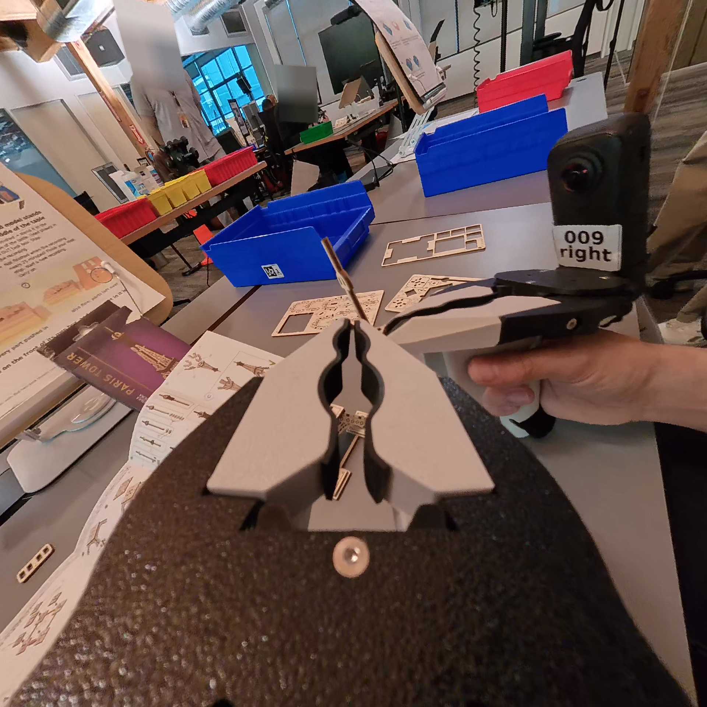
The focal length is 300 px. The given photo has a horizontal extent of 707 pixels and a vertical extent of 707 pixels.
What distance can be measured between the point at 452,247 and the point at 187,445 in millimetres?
502

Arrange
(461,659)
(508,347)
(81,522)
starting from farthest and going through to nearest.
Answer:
(81,522) → (508,347) → (461,659)

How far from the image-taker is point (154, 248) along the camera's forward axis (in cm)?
159.9

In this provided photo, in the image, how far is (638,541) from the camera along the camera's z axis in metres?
0.173

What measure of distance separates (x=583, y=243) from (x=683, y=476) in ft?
0.642

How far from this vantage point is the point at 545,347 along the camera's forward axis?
0.565 ft

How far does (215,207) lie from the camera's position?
6.305 feet

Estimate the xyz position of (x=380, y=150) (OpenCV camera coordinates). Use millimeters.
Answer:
(355, -2698, 3948)

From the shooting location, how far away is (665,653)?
5.60 inches

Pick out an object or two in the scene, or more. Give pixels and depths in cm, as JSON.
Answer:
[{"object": "thin pale wooden spire strip", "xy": [345, 281], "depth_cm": 15.7}, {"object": "grey table", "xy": [497, 214], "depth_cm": 52.5}, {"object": "flat punched plywood sheets", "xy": [329, 310], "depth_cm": 46.2}]

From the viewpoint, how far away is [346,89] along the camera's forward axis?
3052 mm

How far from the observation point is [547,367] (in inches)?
6.62

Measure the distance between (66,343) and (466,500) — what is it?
454mm

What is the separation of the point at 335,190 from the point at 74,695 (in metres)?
0.696

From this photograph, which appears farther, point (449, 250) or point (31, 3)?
point (31, 3)

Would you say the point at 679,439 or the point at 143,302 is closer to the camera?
the point at 679,439

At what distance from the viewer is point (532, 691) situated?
0.123 feet

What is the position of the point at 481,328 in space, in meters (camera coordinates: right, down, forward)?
(0.063, -0.012, 0.147)
